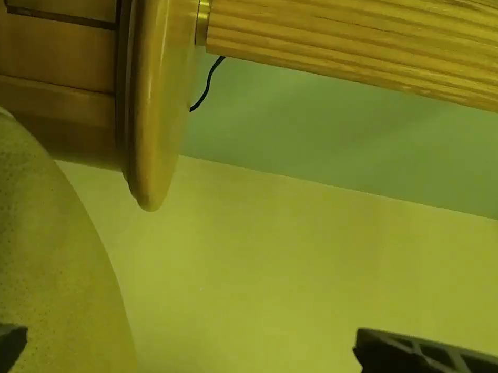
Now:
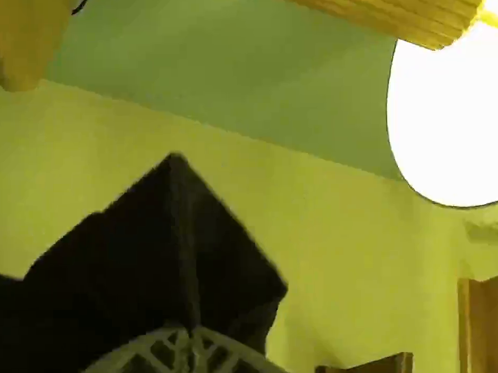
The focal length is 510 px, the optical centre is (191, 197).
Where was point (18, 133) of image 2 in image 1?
[128, 205]
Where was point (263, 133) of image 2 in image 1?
[367, 186]
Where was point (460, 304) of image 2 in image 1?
out of view
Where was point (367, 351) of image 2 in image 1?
out of view
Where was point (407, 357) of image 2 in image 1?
out of view
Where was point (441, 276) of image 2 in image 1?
out of view
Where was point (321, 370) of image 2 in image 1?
out of view
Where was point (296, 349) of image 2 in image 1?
out of view
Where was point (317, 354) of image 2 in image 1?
out of view
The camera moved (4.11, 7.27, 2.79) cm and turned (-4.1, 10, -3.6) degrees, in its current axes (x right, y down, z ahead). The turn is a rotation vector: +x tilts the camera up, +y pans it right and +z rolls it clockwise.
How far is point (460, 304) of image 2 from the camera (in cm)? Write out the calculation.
In image 1: out of view, so can't triangulate
Estimated depth ≈ 141.7 cm
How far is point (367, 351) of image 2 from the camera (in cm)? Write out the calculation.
In image 1: out of view, so can't triangulate
Estimated depth ≈ 127.5 cm
